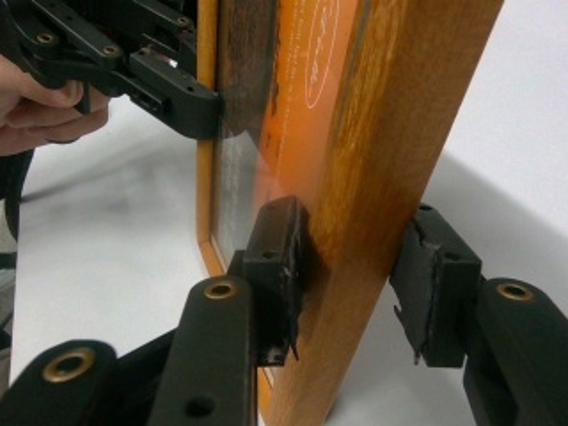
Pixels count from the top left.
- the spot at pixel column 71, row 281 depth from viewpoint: 0.253 m
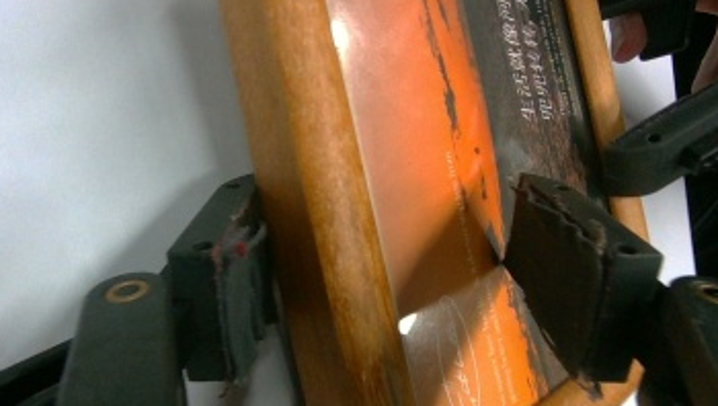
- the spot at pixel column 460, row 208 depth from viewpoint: 0.092 m
